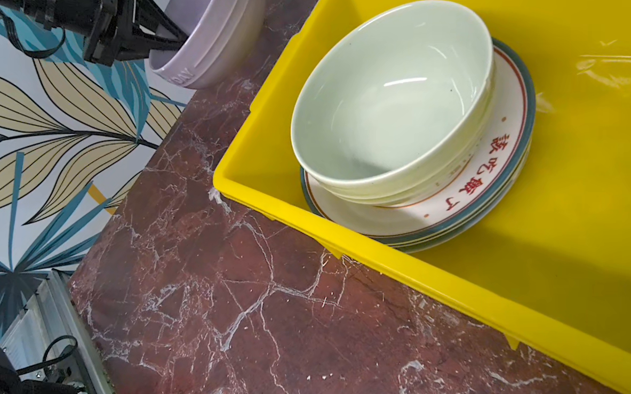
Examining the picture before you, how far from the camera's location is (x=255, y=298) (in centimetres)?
37.0

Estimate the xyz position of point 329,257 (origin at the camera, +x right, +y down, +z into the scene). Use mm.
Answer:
(14, 56, 343)

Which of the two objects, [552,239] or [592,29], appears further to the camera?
[592,29]

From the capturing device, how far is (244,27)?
1.329ft

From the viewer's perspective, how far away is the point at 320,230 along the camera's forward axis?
0.772 feet

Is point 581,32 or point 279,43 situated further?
point 279,43

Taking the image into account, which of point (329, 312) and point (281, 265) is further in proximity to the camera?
point (281, 265)

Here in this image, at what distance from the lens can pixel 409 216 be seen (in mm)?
277

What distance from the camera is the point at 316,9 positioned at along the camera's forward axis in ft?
1.204

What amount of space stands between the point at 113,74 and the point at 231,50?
355 mm

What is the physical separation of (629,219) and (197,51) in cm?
39.6

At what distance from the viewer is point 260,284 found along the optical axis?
0.376 m

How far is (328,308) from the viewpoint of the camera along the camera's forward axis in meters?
0.318

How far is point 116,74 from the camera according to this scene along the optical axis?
25.50 inches

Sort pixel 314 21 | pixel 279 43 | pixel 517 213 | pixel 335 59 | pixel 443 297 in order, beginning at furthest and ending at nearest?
1. pixel 279 43
2. pixel 314 21
3. pixel 335 59
4. pixel 517 213
5. pixel 443 297

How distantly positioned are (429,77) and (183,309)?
0.351 m

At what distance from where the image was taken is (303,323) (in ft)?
1.065

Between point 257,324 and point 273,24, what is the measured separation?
0.478 meters

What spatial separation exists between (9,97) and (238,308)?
493 mm

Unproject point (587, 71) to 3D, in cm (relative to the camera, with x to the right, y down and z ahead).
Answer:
(21.5, -9.2, 28.5)

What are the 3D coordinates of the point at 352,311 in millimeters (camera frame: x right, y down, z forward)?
(32, 93, 304)

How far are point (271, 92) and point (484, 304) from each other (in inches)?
10.22

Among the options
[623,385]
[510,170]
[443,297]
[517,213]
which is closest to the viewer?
[623,385]
